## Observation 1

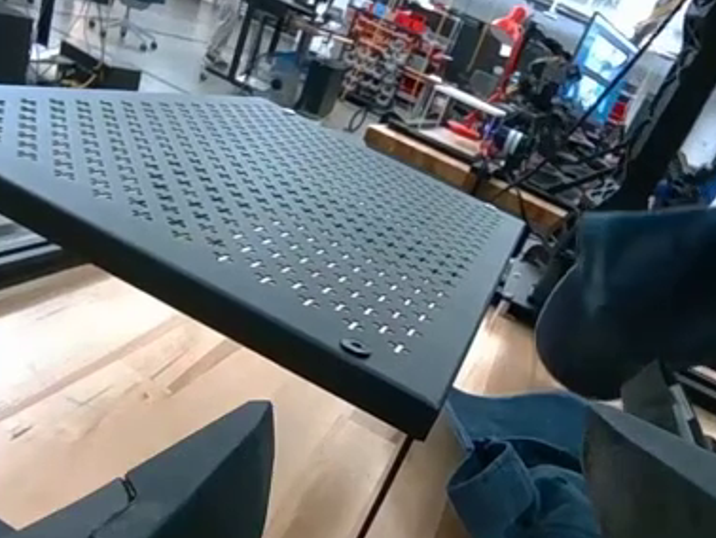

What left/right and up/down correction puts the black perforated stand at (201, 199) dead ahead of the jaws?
left 7.4 cm, up 2.5 cm
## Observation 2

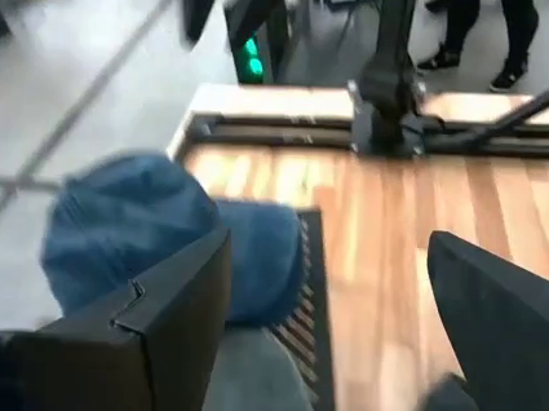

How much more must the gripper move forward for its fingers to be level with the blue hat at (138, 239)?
22.1 cm
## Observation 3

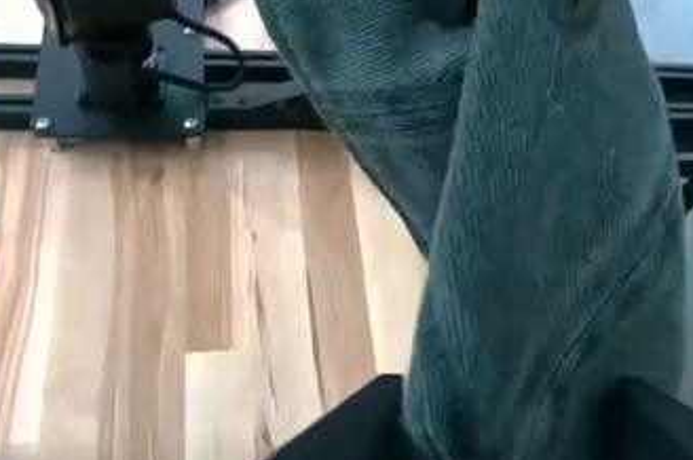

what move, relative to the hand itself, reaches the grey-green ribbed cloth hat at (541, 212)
right 0.3 cm, up 3.4 cm, back 0.3 cm
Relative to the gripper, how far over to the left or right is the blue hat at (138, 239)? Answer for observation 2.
left 14.5 cm
